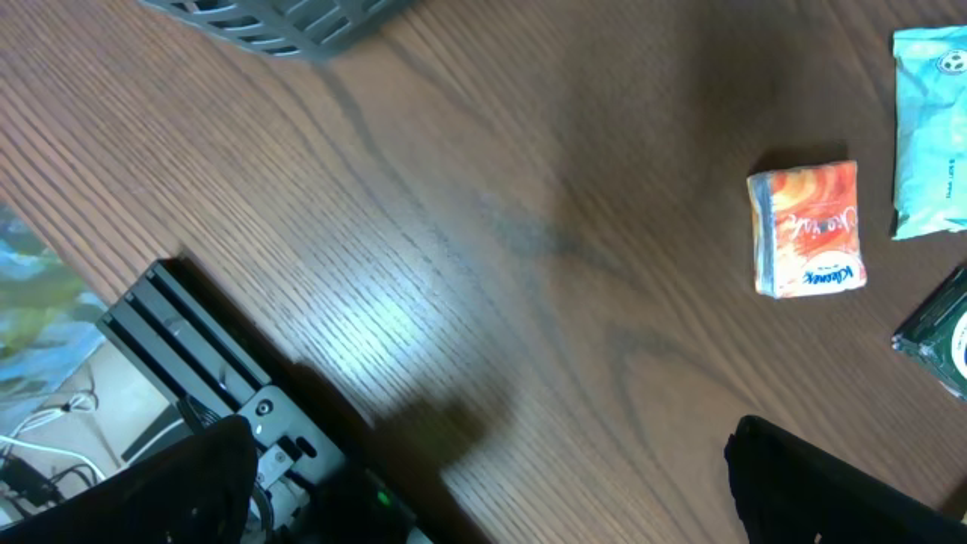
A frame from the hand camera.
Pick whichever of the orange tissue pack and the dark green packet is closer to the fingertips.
the orange tissue pack

